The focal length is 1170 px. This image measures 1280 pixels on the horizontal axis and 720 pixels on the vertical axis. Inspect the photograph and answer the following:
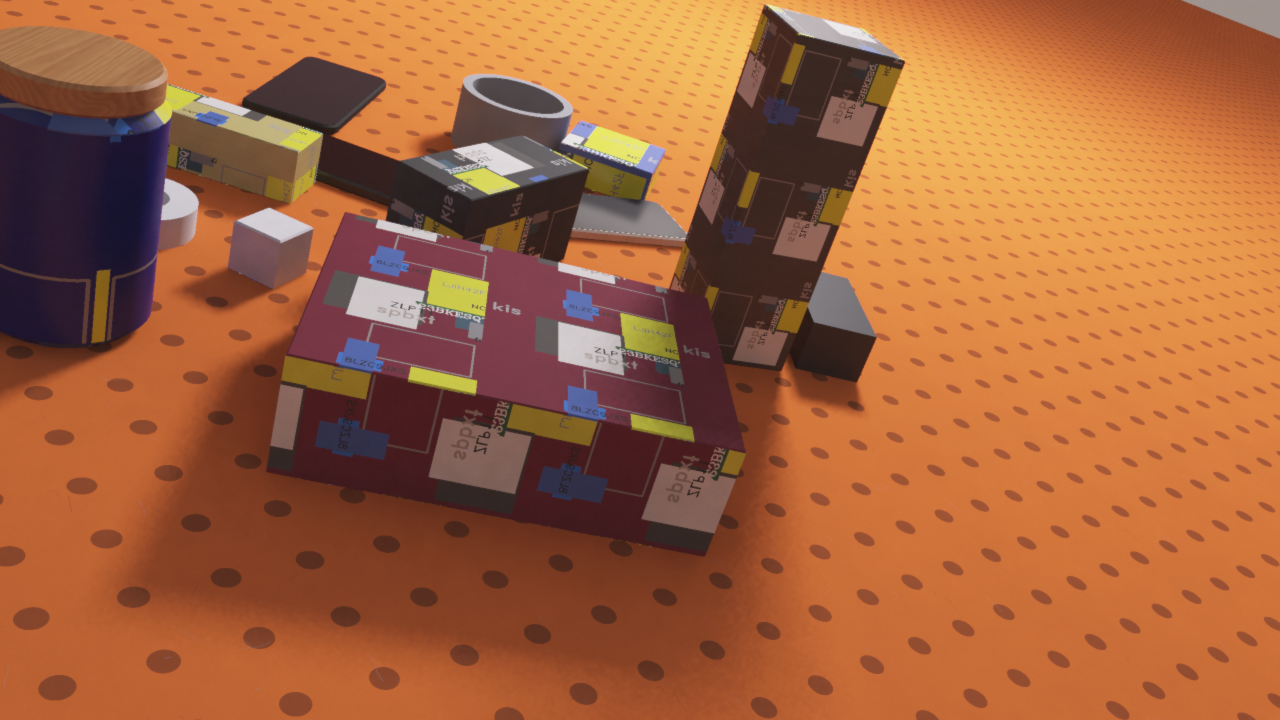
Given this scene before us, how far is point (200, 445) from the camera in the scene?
1.722 ft

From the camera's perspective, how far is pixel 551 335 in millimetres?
575

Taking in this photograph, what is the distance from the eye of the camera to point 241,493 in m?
0.505

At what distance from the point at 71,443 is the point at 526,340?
20.5 centimetres

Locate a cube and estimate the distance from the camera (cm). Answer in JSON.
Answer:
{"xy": [270, 248], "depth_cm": 65.1}

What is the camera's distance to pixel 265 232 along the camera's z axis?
25.64 inches

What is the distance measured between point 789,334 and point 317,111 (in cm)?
41.6

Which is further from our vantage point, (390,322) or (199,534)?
(390,322)

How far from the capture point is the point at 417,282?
582 millimetres

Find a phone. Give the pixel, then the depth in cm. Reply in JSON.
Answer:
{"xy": [316, 94], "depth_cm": 93.0}

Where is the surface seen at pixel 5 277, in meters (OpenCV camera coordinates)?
(-0.290, -0.038, 0.532)

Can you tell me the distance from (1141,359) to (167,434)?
775mm

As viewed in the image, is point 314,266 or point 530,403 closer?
point 530,403

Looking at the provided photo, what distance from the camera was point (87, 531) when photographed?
0.459 meters

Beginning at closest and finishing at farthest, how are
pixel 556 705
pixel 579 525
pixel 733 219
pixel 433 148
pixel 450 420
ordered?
pixel 556 705
pixel 450 420
pixel 579 525
pixel 733 219
pixel 433 148

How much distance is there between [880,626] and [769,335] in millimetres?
237

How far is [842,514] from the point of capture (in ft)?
2.067

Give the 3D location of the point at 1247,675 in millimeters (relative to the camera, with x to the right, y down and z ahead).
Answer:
(317, 165, 608)

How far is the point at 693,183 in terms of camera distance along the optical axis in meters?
1.033
